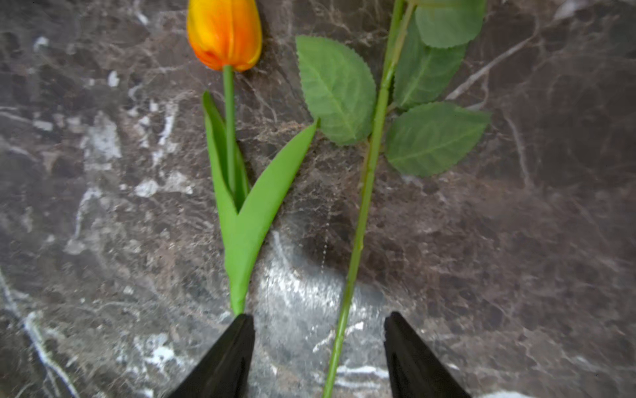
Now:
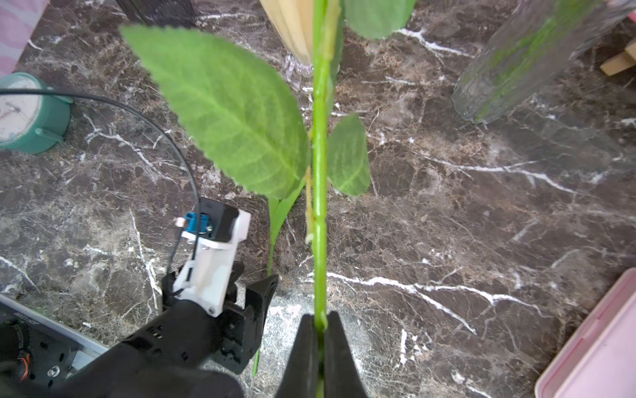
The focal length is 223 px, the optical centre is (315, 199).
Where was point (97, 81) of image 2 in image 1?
out of view
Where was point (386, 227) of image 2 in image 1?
[548, 274]
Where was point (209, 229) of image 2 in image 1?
moved
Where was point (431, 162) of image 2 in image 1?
out of view
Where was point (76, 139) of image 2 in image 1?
out of view
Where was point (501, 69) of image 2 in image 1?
out of view
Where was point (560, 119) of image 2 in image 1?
out of view
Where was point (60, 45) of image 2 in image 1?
out of view
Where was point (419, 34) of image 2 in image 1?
out of view
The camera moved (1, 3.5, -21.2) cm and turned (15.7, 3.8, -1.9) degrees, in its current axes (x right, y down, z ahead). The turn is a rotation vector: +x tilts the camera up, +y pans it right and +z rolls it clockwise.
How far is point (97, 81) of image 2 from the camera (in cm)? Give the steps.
In image 1: out of view, so can't triangulate
Depth by eye ~ 41.2 cm
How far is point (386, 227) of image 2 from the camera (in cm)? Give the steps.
In image 1: (548, 274)
Lens distortion: small
Corrected for the turn = (548, 274) rotated by (-15.7, -3.8, 1.9) degrees = (545, 351)
Disparity in x = 545 - 386 = 159 px
Pixels from centre = 545 - 315 = 230 px
Depth = (focal length * move right - pixels from centre * move ahead) / disparity = (223 * 1 - 230 * (-21.2)) / 159 = (223 - (-4876)) / 159 = 5099 / 159 = 32.1 cm
